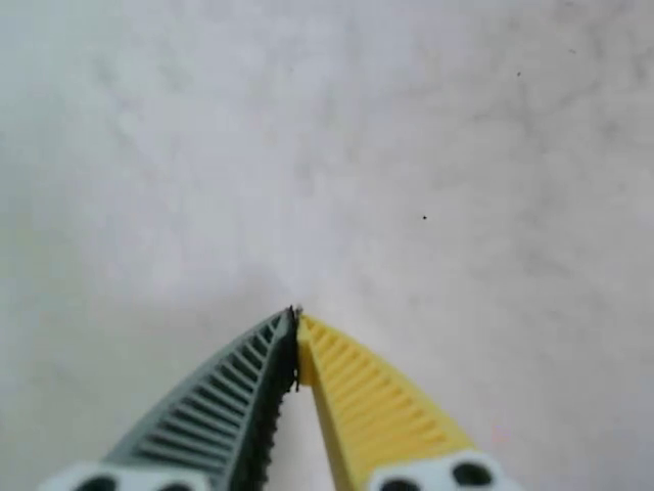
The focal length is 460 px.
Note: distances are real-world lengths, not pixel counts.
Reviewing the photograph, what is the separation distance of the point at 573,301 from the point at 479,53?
90 millimetres

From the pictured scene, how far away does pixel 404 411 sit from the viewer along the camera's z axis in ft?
0.303

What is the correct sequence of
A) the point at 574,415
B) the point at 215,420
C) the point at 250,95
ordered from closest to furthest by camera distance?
the point at 215,420, the point at 574,415, the point at 250,95

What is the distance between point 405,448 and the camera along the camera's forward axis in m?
0.083

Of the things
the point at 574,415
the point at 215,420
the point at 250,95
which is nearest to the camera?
the point at 215,420

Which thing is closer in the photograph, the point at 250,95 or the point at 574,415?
the point at 574,415

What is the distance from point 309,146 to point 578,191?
9.1 centimetres

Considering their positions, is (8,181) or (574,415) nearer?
(574,415)

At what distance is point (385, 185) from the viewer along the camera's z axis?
0.515ft

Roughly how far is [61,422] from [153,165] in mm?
91

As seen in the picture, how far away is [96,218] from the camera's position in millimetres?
164

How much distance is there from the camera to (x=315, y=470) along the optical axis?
0.461 feet

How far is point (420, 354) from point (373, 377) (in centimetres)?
4.6

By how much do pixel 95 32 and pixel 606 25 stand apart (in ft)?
0.623

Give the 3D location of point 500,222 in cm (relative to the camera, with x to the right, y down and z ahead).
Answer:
(5.6, -0.8, 15.1)

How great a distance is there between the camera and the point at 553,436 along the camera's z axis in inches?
5.38

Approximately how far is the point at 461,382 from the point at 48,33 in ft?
0.660

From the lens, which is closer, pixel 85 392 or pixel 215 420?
pixel 215 420

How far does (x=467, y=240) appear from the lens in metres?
0.151

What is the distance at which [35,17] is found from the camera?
18.4cm

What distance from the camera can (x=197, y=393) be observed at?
96 mm

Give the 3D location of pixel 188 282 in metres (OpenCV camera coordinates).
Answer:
(-0.047, 0.012, 0.156)

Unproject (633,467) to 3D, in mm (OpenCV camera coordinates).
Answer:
(88, 64, 133)
